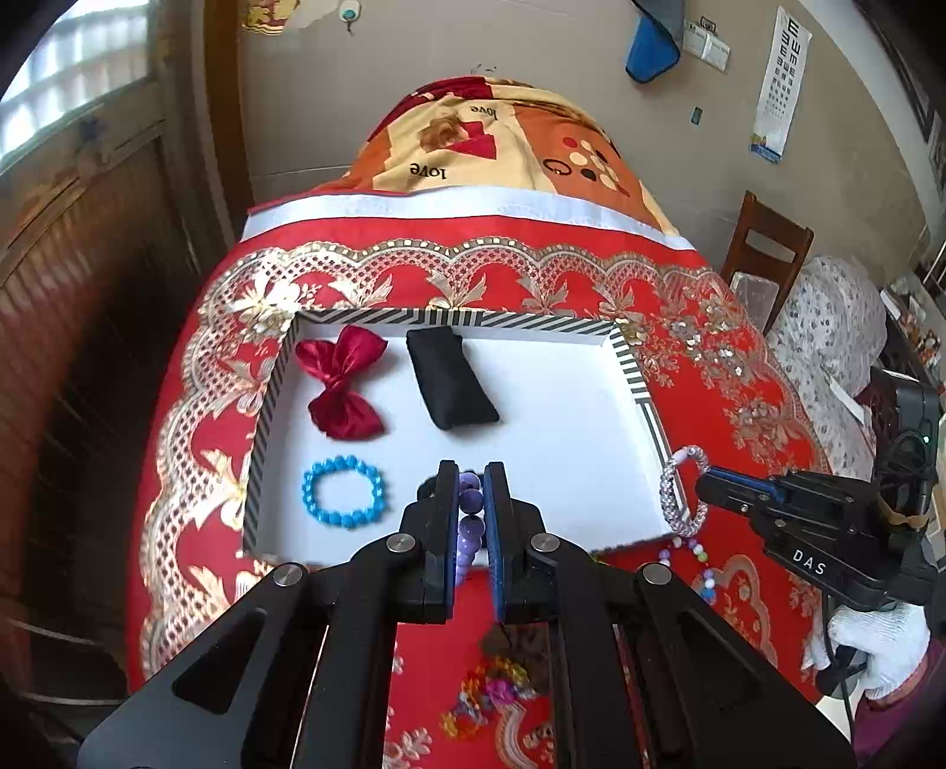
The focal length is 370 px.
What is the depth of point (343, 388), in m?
0.29
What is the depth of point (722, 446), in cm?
33.4
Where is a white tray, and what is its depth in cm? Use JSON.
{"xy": [562, 426], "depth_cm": 32.1}
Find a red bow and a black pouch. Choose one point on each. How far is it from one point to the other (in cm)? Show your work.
Red bow: at (342, 381), depth ≈ 29.4 cm
Black pouch: at (449, 378), depth ≈ 29.7 cm
Offset across the image ≈ 9.0 cm
Depth offset = 29.7 - 29.4 = 0.3 cm
Straight-line distance = √(offset across the image² + depth offset²) = √(9.0² + 0.3²) = 9.0 cm
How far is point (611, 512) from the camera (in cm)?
27.6
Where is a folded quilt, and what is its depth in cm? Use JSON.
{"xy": [503, 141], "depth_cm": 48.4}
